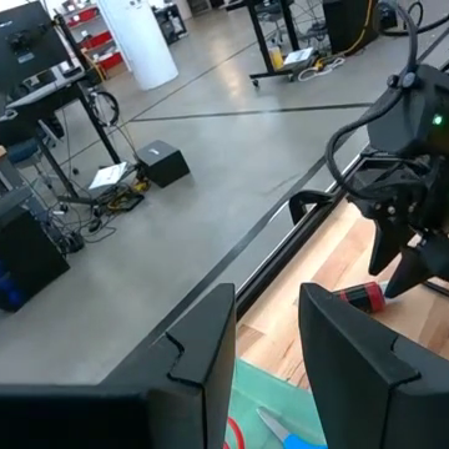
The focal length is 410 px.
gripper to the blue-handled scissors: go left or go right? Tell me briefly. Answer: Looks like right.
on the wrist cam picture how far up or down is the blue-handled scissors from where the fingers aim
Answer in a sentence. Answer: Offset is 265 mm down.
How far should the end effector advance along its axis to be level with the blue-handled scissors? Tell me briefly. Answer: 220 mm more.
